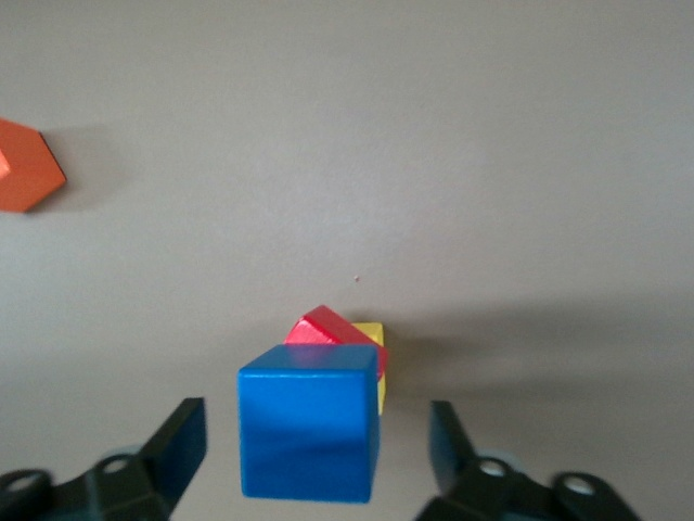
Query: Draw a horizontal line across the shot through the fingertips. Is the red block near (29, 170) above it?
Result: Yes.
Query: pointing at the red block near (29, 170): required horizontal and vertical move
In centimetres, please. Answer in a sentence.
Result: The lateral and vertical move bringing the gripper in line with the red block near (29, 170) is 20.9 centimetres left and 10.8 centimetres up.
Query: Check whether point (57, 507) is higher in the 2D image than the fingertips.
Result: No.
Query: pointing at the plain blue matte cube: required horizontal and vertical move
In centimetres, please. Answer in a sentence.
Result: The lateral and vertical move bringing the gripper in line with the plain blue matte cube is 0.3 centimetres left and 2.2 centimetres up.
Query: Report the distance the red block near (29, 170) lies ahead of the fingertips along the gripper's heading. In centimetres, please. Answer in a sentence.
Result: The forward offset of the red block near (29, 170) from the gripper's fingertips along the gripper's axis is 13.9 centimetres.
